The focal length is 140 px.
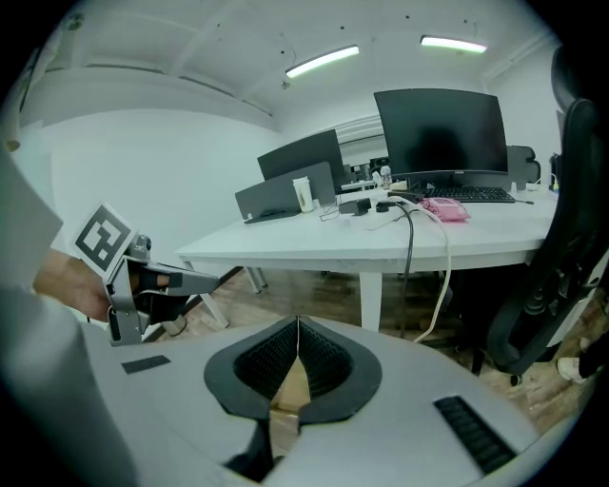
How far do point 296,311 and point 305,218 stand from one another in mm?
805

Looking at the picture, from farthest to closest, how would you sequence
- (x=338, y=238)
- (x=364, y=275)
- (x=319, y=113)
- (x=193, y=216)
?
1. (x=319, y=113)
2. (x=193, y=216)
3. (x=338, y=238)
4. (x=364, y=275)

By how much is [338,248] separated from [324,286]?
1105 mm

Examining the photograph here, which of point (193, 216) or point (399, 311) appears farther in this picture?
point (193, 216)

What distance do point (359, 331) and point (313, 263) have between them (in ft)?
0.891

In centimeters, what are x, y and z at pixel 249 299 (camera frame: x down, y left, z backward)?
(57.5, 55.7, -138.7)

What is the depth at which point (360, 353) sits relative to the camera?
2.23 inches

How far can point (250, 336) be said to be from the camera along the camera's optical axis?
7.3 cm

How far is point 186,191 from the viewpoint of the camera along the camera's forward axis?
4.595ft

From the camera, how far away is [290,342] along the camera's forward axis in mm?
94

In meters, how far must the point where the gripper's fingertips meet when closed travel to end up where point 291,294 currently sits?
1.299

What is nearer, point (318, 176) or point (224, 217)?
point (318, 176)

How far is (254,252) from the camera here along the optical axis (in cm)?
40.5

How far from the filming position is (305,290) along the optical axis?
1.332 meters

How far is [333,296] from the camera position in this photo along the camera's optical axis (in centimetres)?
117.2

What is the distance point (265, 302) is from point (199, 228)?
4.045 ft

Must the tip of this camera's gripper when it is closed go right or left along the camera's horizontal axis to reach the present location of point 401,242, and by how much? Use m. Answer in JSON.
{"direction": "right", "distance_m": 0.196}

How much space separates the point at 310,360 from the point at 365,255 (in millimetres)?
224

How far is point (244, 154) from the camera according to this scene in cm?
220.8

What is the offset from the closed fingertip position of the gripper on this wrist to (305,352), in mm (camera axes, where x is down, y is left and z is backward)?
(28, -9, 14)

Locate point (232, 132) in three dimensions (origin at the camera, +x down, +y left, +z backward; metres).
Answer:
(-1.925, 1.226, -1.974)

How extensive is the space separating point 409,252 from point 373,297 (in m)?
0.160

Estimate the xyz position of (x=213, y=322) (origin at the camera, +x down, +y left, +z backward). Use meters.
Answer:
(0.751, 0.851, -1.132)

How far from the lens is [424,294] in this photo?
0.871 meters

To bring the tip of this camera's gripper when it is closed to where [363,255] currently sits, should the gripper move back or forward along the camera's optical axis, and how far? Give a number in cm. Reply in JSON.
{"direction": "forward", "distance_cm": 16.2}

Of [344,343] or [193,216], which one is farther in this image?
[193,216]

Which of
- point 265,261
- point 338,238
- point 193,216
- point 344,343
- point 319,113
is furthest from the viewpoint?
point 319,113
